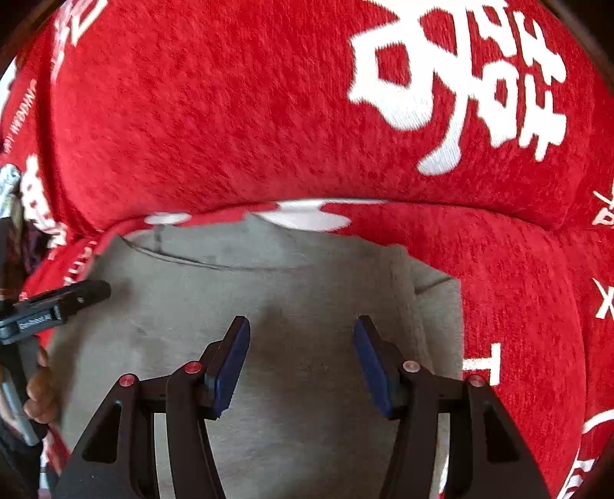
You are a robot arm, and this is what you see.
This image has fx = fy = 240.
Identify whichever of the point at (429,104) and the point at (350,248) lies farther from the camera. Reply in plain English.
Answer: As for the point at (429,104) and the point at (350,248), the farther away is the point at (350,248).
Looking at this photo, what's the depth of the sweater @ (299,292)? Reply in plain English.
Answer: The sweater @ (299,292) is at a depth of 15.4 cm.
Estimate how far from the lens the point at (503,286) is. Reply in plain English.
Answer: Relative to the camera, the point at (503,286) sits at a depth of 13.6 cm.
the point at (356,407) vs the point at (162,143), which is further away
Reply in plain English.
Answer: Measured from the camera, the farther of the point at (356,407) and the point at (162,143) is the point at (162,143).
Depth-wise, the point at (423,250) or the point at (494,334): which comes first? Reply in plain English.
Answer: Looking at the point at (423,250) and the point at (494,334), the camera sits closer to the point at (494,334).
